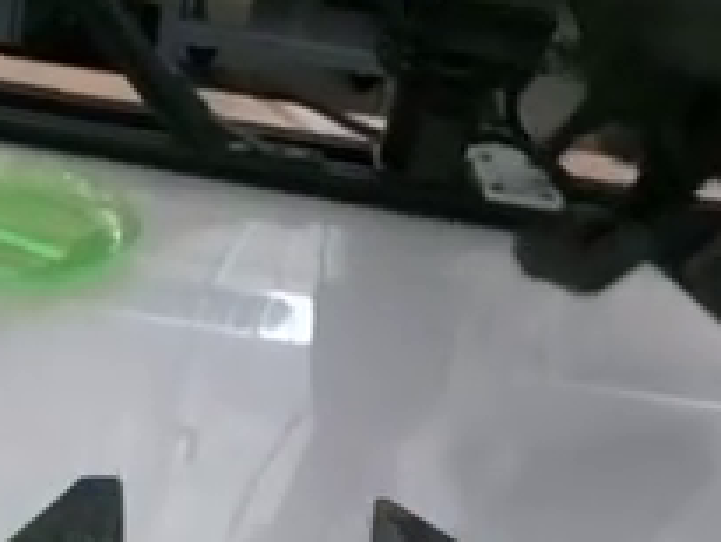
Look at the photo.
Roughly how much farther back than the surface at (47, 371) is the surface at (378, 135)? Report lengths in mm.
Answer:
roughly 281 mm
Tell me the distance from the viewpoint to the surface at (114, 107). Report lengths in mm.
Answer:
roughly 694 mm
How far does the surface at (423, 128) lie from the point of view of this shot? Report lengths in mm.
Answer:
roughly 695 mm
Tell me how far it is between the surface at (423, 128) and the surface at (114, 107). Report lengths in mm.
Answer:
roughly 186 mm
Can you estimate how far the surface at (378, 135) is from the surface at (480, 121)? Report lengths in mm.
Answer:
roughly 69 mm
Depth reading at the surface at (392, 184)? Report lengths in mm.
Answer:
roughly 690 mm
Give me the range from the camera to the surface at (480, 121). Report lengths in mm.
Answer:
roughly 702 mm
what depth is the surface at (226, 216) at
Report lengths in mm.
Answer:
roughly 636 mm
